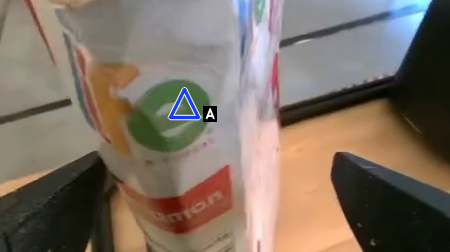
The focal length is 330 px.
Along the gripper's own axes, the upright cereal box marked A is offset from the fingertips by 1 centimetre to the left, 3 centimetres up and 2 centimetres back.
